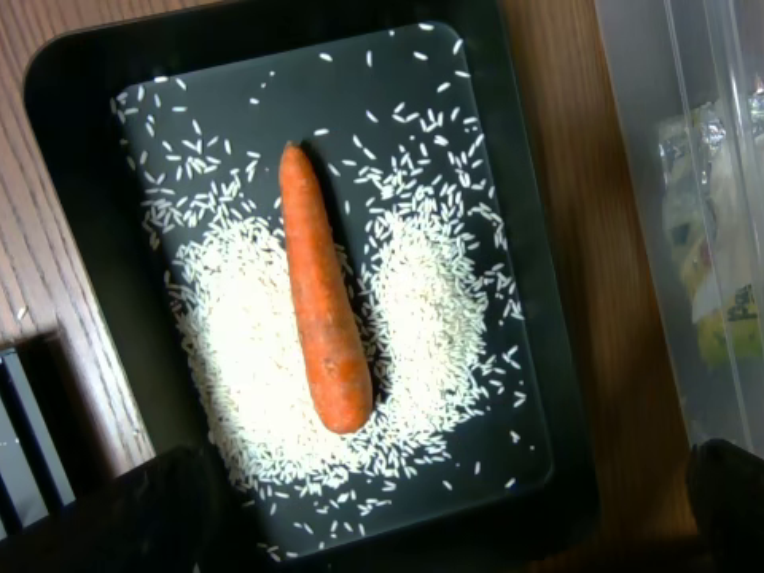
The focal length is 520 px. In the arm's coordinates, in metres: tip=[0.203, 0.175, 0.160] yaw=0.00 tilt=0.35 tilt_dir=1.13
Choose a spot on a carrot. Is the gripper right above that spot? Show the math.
Carrot: pixel (327, 328)
Spot straight below the gripper: (390, 306)
Offset right in the picture ≈ -0.030 m
Offset up in the picture ≈ -0.006 m
Picture right, in the arm's axes = (cos(yaw), sin(yaw)) = (cos(0.00), sin(0.00)) = (1.000, 0.000)
Picture up, in the arm's axes = (-sin(yaw), cos(yaw)) = (0.000, 1.000)
Move = offset right * picture right + offset up * picture up = -0.030 * (1.000, 0.000) + (-0.006) * (0.000, 1.000) = (-0.030, -0.006) m
Goal = tip + move = (0.203, 0.175) + (-0.030, -0.006) = (0.173, 0.169) m
Distance to move = sqrt((-0.030)^2 + (-0.006)^2) = 0.031 m
Lined up (within 0.02 m)? 0.031 >= 0.02, so no
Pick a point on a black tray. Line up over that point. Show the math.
Black tray: pixel (109, 58)
Spot straight below the gripper: (390, 306)
Offset right in the picture ≈ -0.117 m
Offset up in the picture ≈ 0.110 m
Picture right, in the arm's axes = (cos(yaw), sin(yaw)) = (cos(0.00), sin(0.00)) = (1.000, 0.000)
Picture up, in the arm's axes = (-sin(yaw), cos(yaw)) = (0.000, 1.000)
Move = offset right * picture right + offset up * picture up = -0.117 * (1.000, 0.000) + 0.110 * (0.000, 1.000) = (-0.117, 0.110) m
Goal = tip + move = (0.203, 0.175) + (-0.117, 0.110) = (0.086, 0.285) m
Distance to move = sqrt((-0.117)^2 + 0.110^2) = 0.161 m
Lined up already (within 0.02 m)? 0.161 >= 0.02, so no
